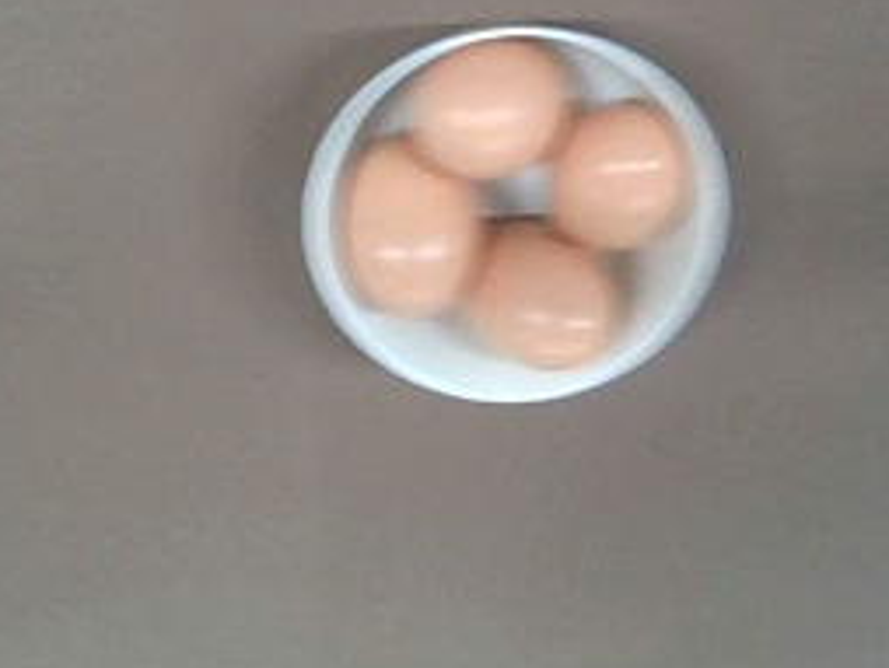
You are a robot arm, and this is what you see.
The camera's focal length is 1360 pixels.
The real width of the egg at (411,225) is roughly 1.7 inches.
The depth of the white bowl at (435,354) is 16.2 inches.
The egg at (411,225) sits 15.2 inches from the camera.
